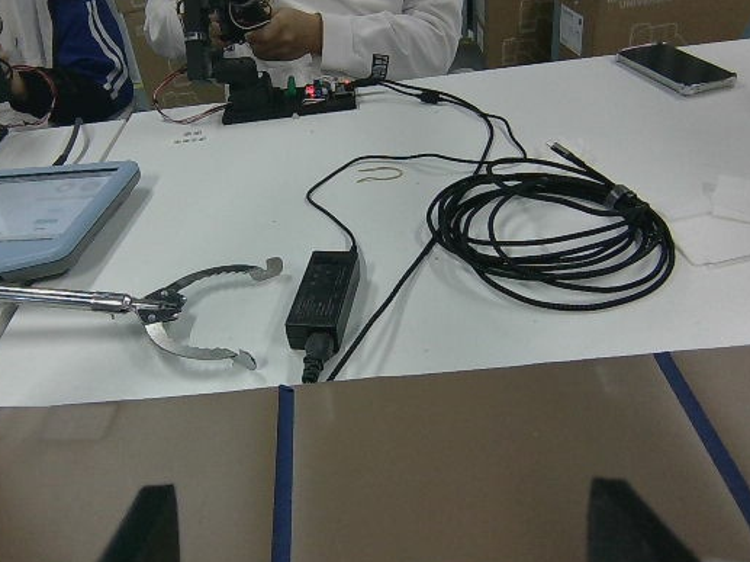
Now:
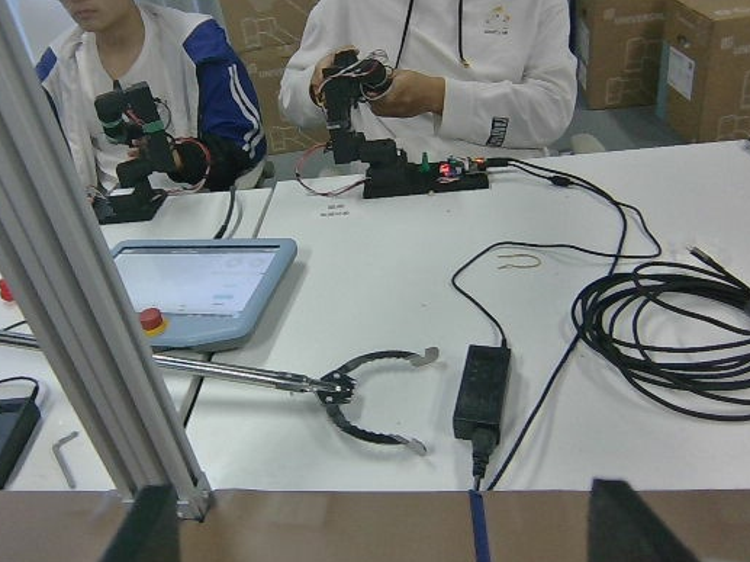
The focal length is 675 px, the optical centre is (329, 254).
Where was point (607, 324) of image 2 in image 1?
[462, 224]
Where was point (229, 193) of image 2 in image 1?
[75, 125]
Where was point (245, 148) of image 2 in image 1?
[106, 87]
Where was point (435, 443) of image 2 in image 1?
[268, 355]
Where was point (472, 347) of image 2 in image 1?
[315, 253]
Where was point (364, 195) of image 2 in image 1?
[224, 121]
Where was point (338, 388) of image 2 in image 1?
[164, 305]
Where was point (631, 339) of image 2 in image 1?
[486, 236]
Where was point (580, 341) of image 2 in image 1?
[436, 245]
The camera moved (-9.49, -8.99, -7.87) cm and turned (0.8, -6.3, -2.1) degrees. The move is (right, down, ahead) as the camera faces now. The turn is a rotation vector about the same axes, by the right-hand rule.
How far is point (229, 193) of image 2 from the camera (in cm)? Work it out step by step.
Match in image 1: (75, 125)
Lens distortion: small
With the camera's turn undone = (75, 125) rotated by (-0.8, 6.3, 2.1) degrees = (162, 131)
Parallax in x = 162 − 229 = -67 px
Pixels from centre = 162 − 329 = -167 px
Depth = (focal length × move right − pixels from centre × move ahead) / parallax = (675 × (-9.49) − (-167) × (-7.87)) / (-67) = (-6405.75 − 1314.29) / (-67) = -7720.04 / (-67) = 115.2 cm
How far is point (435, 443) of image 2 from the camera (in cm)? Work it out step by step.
Match in image 1: (268, 355)
Lens distortion: small
With the camera's turn undone = (268, 355) rotated by (-0.8, 6.3, 2.1) degrees = (338, 363)
Parallax in x = 338 − 435 = -97 px
Pixels from centre = 338 − 329 = 9 px
Depth = (focal length × move right − pixels from centre × move ahead) / parallax = (675 × (-9.49) − 9 × (-7.87)) / (-97) = (-6405.75 − (-70.83)) / (-97) = -6334.92 / (-97) = 65.3 cm
